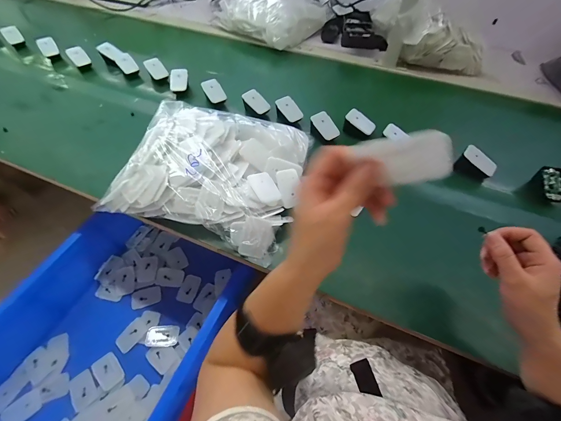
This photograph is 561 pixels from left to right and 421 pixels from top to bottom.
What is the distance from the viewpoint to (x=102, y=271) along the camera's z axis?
2.162 ft

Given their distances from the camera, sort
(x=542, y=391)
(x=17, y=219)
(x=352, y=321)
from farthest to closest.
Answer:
(x=17, y=219), (x=352, y=321), (x=542, y=391)

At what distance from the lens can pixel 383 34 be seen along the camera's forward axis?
817 mm

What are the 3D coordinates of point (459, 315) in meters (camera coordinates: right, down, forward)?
(0.279, 0.163, 0.419)

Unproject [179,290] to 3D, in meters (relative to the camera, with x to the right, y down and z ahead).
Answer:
(-0.252, 0.199, 0.662)

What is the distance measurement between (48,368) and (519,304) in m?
0.821

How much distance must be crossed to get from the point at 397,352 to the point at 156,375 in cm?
47.5

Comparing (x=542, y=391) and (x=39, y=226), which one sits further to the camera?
(x=39, y=226)

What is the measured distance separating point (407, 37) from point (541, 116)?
1.241ft

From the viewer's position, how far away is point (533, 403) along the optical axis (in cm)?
28.8

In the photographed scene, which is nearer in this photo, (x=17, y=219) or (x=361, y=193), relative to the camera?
(x=361, y=193)

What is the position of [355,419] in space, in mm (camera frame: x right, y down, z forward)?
(64, 177, 226)

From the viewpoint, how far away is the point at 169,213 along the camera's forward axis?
46.2 centimetres

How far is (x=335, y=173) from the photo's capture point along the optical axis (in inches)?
9.03

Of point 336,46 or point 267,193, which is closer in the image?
point 267,193

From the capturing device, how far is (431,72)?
75.5 centimetres

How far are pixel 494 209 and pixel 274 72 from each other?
0.746 meters

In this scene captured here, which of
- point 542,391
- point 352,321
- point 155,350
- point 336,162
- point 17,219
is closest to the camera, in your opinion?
point 336,162

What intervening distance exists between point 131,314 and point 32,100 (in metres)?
0.606

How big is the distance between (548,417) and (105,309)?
0.778 meters

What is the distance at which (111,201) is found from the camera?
477mm

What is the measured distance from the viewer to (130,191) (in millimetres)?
468

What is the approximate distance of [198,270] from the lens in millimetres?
690
